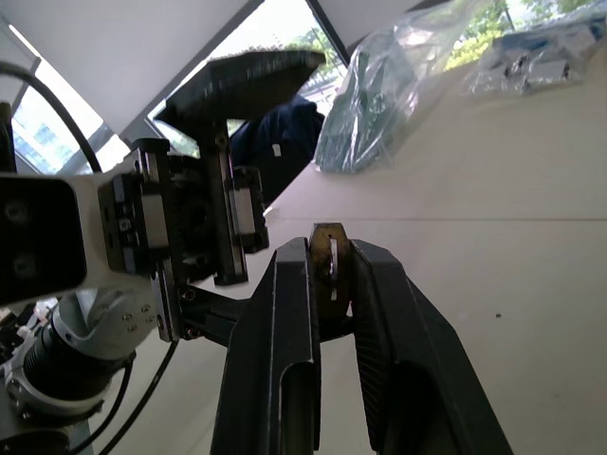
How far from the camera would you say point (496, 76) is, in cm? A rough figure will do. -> 45cm, roughly.
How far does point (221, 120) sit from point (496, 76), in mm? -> roughly 435mm
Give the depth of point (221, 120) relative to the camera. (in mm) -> About 137mm from the camera.
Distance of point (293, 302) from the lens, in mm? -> Close to 69mm.
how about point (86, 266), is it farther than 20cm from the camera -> nope
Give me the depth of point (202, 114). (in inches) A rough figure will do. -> Looks like 5in.
